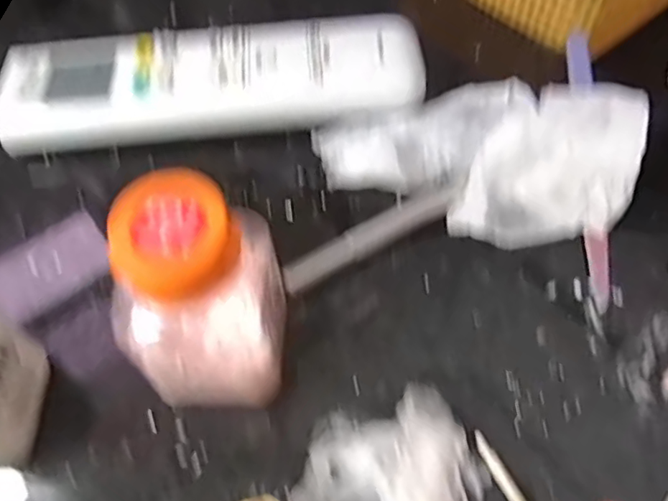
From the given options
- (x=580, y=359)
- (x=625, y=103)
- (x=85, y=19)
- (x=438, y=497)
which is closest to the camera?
(x=438, y=497)

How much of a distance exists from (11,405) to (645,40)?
39.3 cm

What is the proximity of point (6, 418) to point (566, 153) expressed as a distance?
0.210m

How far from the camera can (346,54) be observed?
24.6 cm

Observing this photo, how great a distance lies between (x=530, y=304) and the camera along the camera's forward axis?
0.668ft

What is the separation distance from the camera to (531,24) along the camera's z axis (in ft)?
0.936

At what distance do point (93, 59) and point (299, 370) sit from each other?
17.1 cm

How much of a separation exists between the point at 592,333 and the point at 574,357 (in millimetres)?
12

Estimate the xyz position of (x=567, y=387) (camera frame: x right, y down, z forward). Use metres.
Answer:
(0.076, 0.044, 0.187)

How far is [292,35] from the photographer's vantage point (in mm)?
251

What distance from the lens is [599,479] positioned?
0.172m

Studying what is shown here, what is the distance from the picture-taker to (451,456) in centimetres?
17.4

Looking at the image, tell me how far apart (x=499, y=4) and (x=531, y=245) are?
0.145 m

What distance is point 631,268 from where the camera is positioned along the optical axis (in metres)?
0.210

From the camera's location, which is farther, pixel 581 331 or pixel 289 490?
pixel 581 331

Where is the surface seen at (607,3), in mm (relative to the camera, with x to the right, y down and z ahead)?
(122, -111, 260)

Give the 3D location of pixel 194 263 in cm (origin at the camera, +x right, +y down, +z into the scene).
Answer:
(-3.4, 0.3, 13.8)

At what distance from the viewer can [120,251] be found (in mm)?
135

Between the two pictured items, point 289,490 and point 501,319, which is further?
point 501,319

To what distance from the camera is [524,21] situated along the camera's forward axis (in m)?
0.288

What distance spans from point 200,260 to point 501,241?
0.121 metres

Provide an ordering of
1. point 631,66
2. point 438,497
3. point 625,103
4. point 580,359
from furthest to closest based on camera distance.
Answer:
1. point 631,66
2. point 625,103
3. point 580,359
4. point 438,497

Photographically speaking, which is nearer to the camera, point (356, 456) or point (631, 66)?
point (356, 456)
